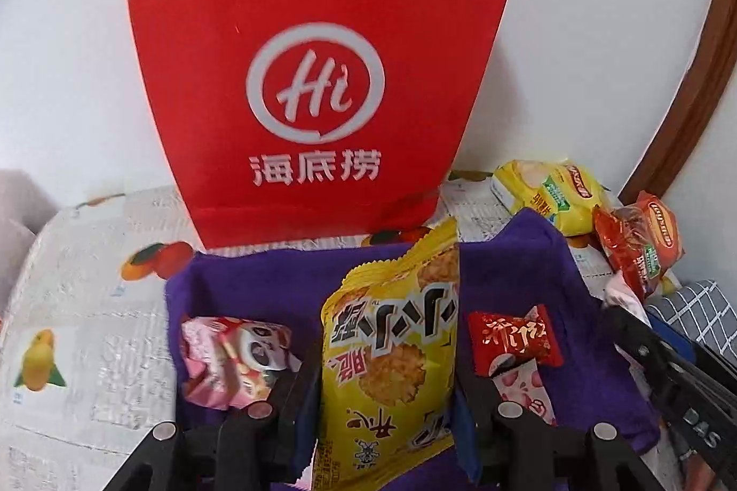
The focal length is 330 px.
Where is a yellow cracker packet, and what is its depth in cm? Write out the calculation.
Location: (390, 321)
Opposite edges: (323, 362), (453, 370)
Size in the image = √((453 − 323)² + (370 − 362)²) = 130 px
Real size ≈ 3.7 cm
Depth = focal length × real size ÷ size in the image = 330 × 3.7 ÷ 130 = 9.4 cm
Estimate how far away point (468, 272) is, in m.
0.273
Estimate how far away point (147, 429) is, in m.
0.165
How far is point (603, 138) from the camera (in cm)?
40.5
